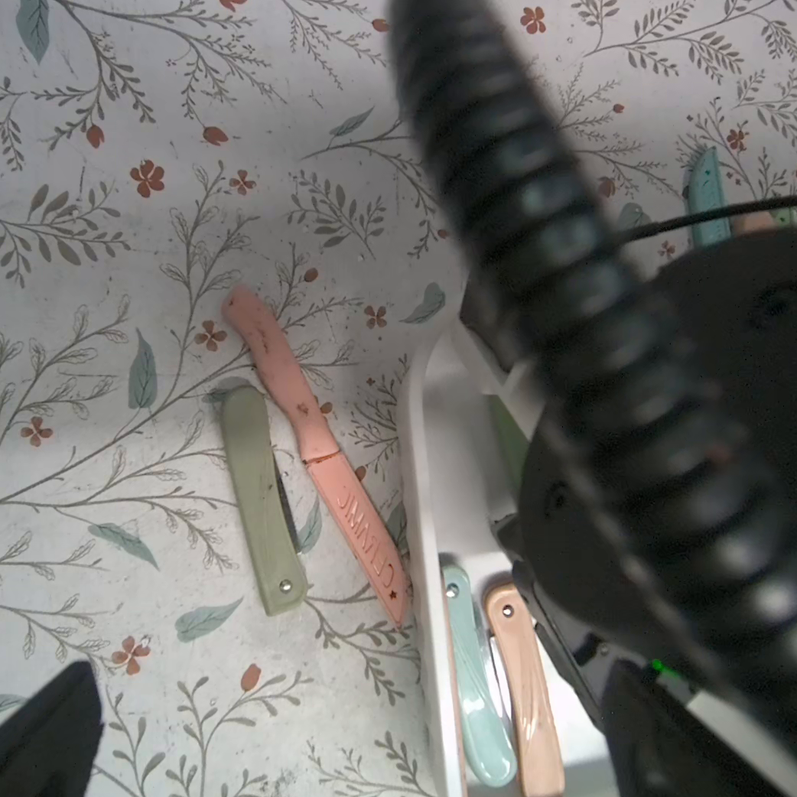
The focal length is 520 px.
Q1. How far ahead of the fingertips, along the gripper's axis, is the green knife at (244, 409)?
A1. 14.9 cm

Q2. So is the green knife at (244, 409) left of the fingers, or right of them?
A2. left

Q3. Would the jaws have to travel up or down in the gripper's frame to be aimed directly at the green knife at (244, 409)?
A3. down

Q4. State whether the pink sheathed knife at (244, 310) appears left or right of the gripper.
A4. left

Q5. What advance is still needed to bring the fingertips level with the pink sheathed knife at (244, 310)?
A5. 17.1 cm

